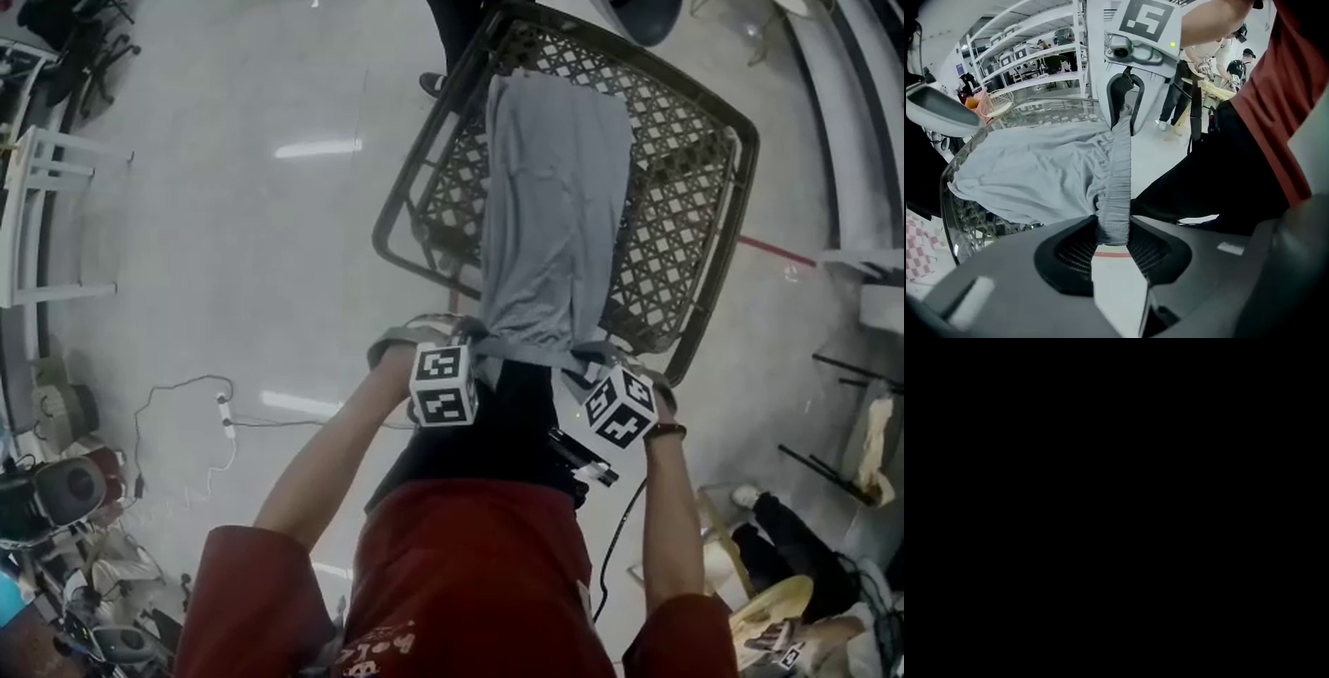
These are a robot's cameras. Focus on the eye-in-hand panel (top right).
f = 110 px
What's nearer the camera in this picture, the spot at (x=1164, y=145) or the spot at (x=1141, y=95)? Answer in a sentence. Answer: The spot at (x=1141, y=95) is closer to the camera.
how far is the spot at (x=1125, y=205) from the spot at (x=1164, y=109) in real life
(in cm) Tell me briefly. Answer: Just about 160.1 cm.
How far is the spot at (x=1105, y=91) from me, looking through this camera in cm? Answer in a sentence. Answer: The depth is 15.0 cm.
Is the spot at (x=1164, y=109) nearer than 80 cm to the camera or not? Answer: Nope.
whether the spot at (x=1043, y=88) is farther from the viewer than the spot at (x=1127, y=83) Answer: Yep.
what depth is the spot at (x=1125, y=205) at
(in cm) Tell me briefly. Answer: Somewhere near 10.3 cm.
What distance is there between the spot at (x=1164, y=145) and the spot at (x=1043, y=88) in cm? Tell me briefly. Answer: About 298.5 cm.
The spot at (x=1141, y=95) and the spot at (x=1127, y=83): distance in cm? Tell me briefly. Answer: 5.6 cm or so.
